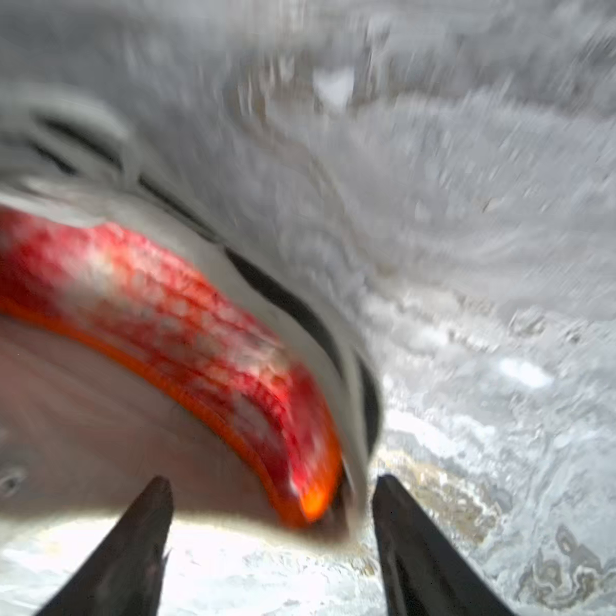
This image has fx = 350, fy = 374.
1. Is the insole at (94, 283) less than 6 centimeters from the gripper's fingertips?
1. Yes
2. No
2
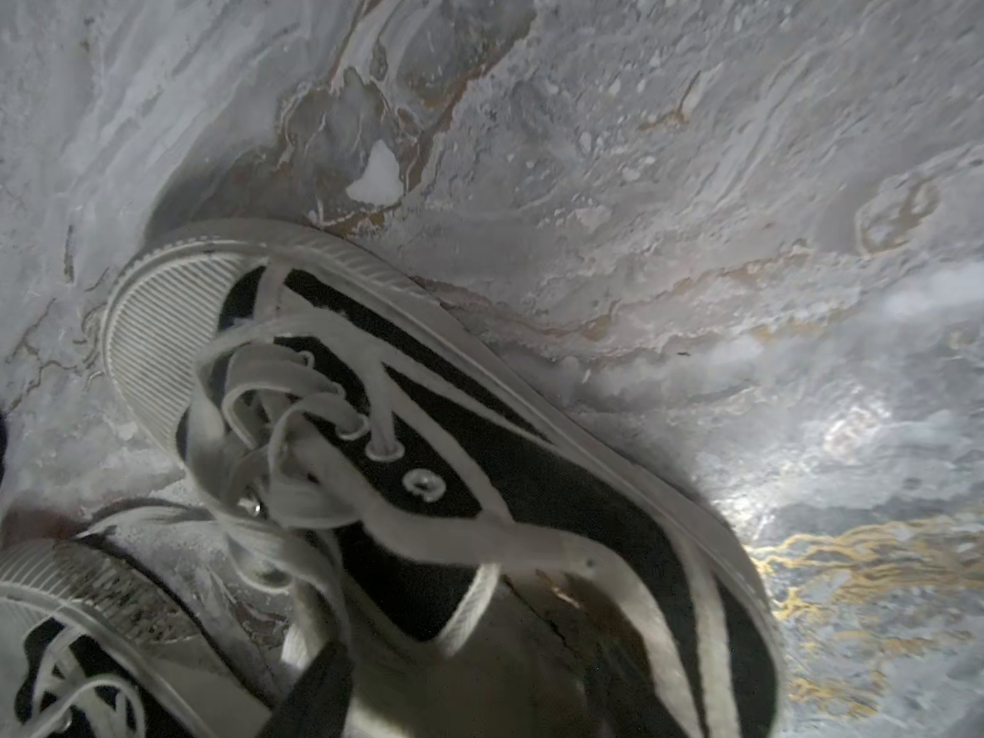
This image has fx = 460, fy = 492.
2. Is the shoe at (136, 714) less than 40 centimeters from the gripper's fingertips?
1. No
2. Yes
2
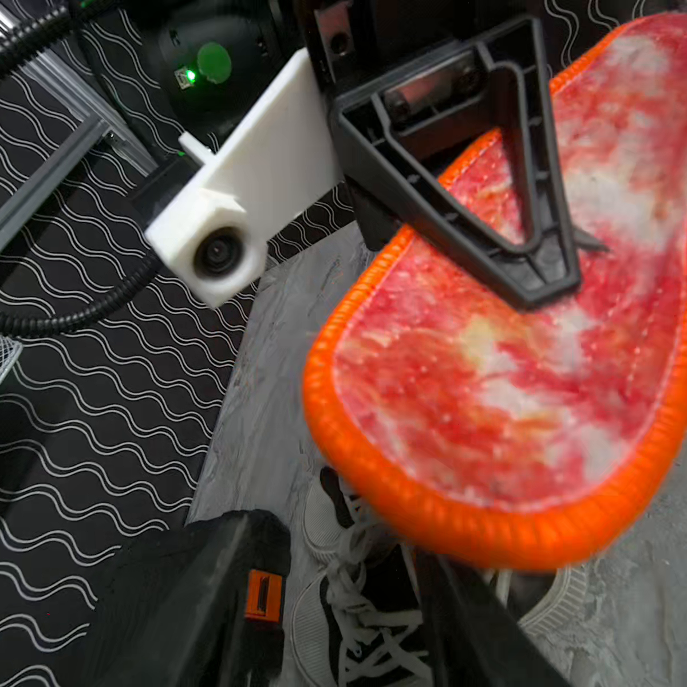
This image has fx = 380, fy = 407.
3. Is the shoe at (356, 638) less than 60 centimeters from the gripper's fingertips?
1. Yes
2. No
1
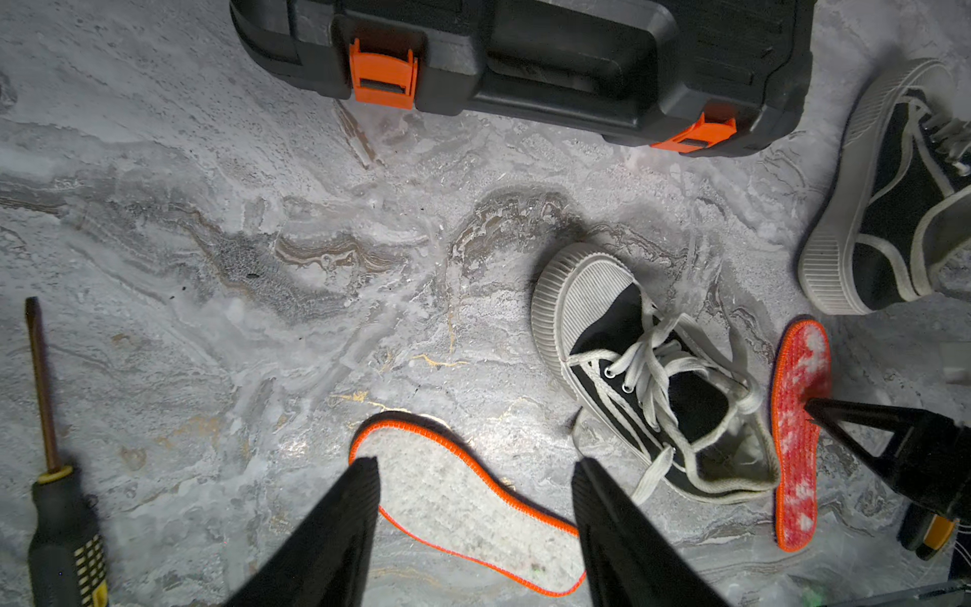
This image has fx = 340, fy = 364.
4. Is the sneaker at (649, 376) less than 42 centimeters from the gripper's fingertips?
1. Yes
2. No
1
